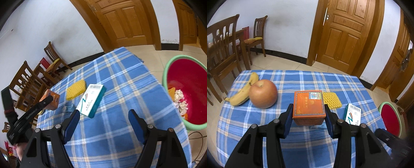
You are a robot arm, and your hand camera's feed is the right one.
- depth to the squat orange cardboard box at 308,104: 10.7 centimetres.
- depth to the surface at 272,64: 130.9 centimetres.
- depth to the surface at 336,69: 148.3 centimetres.
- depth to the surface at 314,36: 104.0 centimetres.
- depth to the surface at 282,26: 105.5 centimetres.
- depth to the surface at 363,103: 24.4 centimetres.
